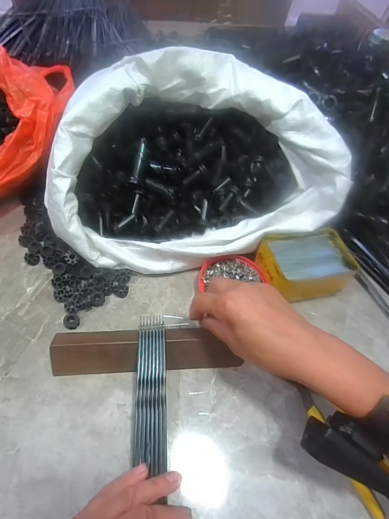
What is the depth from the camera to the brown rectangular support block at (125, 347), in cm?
36.4
